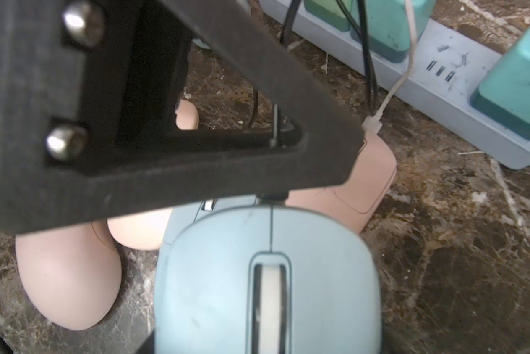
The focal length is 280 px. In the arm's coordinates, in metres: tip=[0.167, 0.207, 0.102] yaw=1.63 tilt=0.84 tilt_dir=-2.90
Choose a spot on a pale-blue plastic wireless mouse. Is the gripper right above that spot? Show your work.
Pale-blue plastic wireless mouse: pixel (266, 308)
Where the gripper would land: (268, 327)
Offset right in the picture ≈ 0.005 m
Offset up in the picture ≈ 0.008 m
Picture right, in the arm's axes = (cos(yaw), sin(yaw)) = (cos(1.63), sin(1.63)) = (-0.059, 0.998)
Picture up, in the arm's axes = (-sin(yaw), cos(yaw)) = (-0.998, -0.059)
Move = offset right * picture right + offset up * picture up = 0.005 * (-0.059, 0.998) + 0.008 * (-0.998, -0.059) = (-0.008, 0.005) m
Target = tip + move = (0.167, 0.207) + (-0.008, 0.005) = (0.159, 0.212) m
Length of the move = sqrt((-0.008)^2 + 0.005^2) = 0.009 m
Lined up (within 0.02 m)? 0.009 < 0.02, so yes
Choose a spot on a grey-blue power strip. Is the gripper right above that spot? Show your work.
Grey-blue power strip: pixel (446, 59)
Where the gripper would land: (268, 327)
Offset right in the picture ≈ 0.102 m
Offset up in the picture ≈ 0.138 m
Picture right, in the arm's axes = (cos(yaw), sin(yaw)) = (cos(1.63), sin(1.63)) = (-0.059, 0.998)
Picture up, in the arm's axes = (-sin(yaw), cos(yaw)) = (-0.998, -0.059)
Move = offset right * picture right + offset up * picture up = 0.102 * (-0.059, 0.998) + 0.138 * (-0.998, -0.059) = (-0.144, 0.094) m
Target = tip + move = (0.167, 0.207) + (-0.144, 0.094) = (0.023, 0.301) m
Length of the move = sqrt((-0.144)^2 + 0.094^2) = 0.172 m
Lined up (within 0.02 m)? 0.172 >= 0.02, so no
